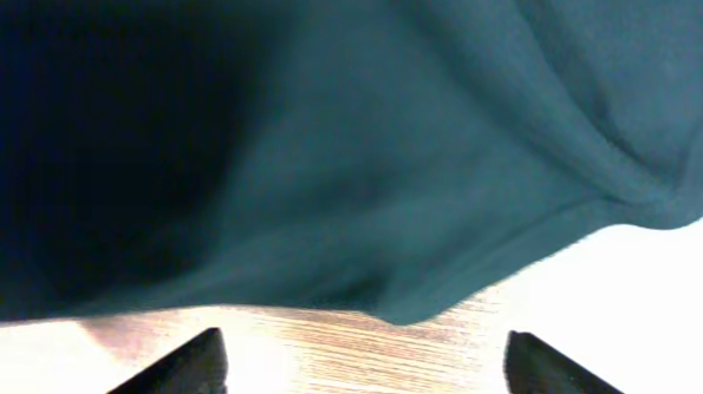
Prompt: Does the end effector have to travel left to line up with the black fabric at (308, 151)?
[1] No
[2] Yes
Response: 2

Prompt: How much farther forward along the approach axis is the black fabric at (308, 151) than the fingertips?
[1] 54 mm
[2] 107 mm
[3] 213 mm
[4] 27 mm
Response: 2

